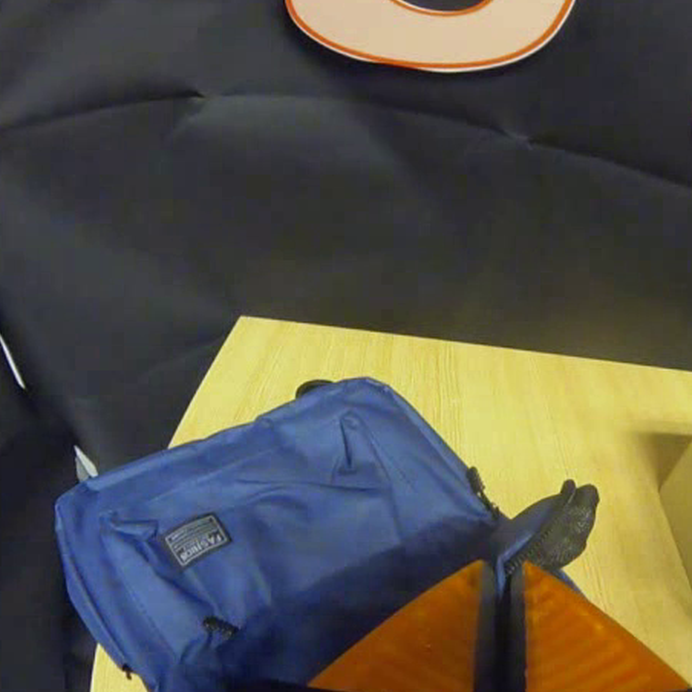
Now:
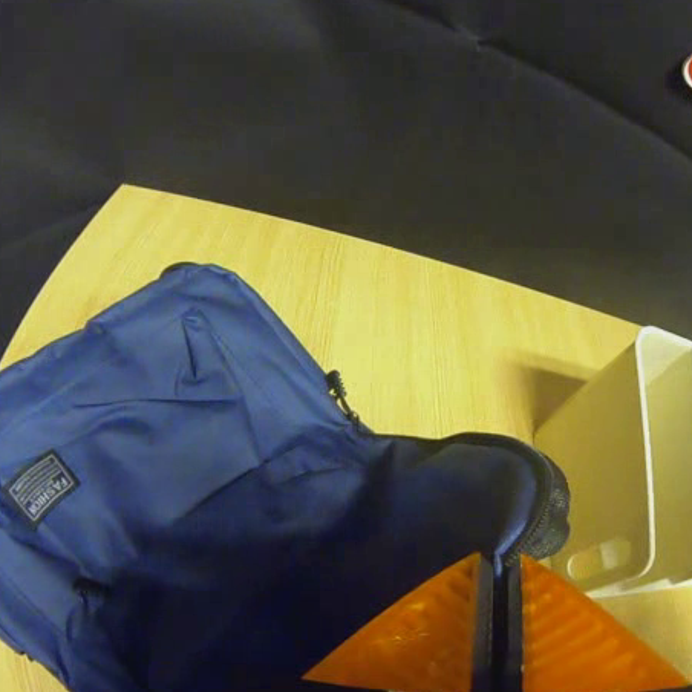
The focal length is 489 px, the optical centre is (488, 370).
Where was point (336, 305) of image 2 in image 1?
[458, 405]
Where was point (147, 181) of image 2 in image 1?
[264, 311]
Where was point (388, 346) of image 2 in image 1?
[512, 436]
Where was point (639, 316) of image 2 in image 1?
out of view
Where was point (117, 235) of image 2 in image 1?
[247, 362]
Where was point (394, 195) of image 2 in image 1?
[491, 294]
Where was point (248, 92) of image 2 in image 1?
[342, 220]
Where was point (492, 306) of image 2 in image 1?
[602, 382]
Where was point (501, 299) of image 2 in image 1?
[609, 374]
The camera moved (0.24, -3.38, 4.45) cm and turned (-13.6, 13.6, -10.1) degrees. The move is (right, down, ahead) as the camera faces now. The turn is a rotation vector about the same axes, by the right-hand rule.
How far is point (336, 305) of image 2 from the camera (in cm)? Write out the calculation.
In image 1: (458, 405)
Lens distortion: too large to triangulate
Depth ~ 50.0 cm
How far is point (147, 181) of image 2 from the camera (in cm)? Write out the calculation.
In image 1: (264, 311)
Lens distortion: too large to triangulate
Depth ~ 42.1 cm
